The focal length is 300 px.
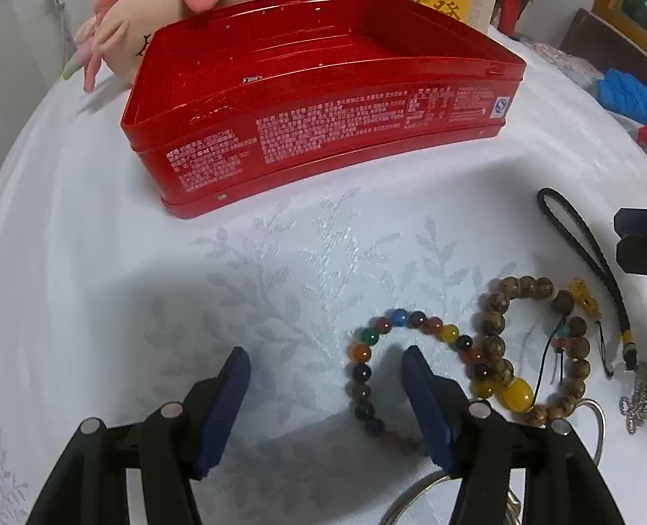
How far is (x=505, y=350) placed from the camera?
116mm

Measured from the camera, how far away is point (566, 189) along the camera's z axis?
16.6 centimetres

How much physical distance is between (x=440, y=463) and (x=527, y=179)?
190 mm

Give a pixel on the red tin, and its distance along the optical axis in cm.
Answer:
[325, 121], 13.8 cm

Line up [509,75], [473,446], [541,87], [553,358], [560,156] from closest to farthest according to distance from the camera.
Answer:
[473,446] < [553,358] < [509,75] < [560,156] < [541,87]

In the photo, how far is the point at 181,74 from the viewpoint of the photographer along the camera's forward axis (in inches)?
9.99

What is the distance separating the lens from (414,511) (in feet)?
0.281

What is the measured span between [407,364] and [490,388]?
0.138 ft

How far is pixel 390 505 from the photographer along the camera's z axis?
0.088 meters

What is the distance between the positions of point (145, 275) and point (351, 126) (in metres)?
0.135

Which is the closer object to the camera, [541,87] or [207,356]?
[207,356]

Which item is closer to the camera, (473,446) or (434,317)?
(473,446)

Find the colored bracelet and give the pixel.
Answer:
(373, 349)

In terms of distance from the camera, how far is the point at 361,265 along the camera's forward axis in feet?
0.456

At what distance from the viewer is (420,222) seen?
0.492 feet

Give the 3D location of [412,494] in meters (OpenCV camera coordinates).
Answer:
(0.036, 0.093, 0.090)

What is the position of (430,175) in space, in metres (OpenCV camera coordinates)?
(0.064, -0.053, 0.167)

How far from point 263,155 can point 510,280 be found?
137mm

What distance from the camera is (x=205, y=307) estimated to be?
0.430 feet
